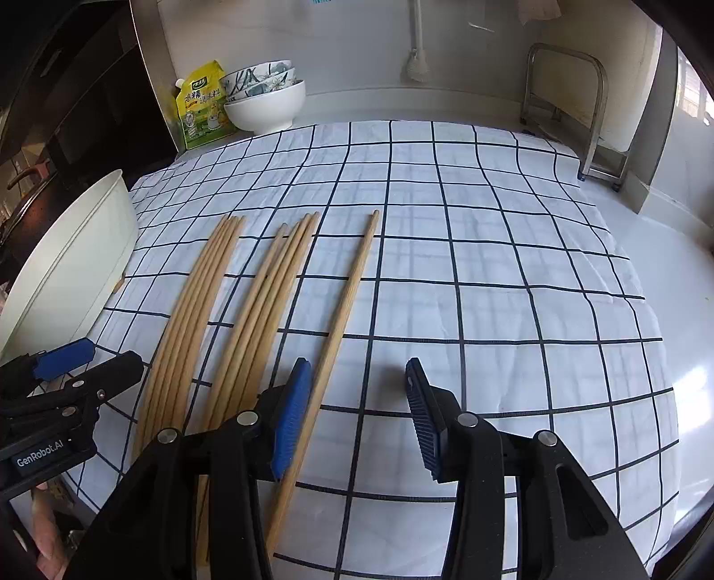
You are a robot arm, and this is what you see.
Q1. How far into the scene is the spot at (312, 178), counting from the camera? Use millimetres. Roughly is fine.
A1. 246 mm

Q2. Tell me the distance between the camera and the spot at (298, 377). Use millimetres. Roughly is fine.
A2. 104 mm

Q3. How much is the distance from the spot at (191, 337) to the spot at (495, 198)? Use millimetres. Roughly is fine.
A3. 254 mm

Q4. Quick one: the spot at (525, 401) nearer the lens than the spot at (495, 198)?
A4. yep

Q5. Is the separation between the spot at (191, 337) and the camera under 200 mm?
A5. yep

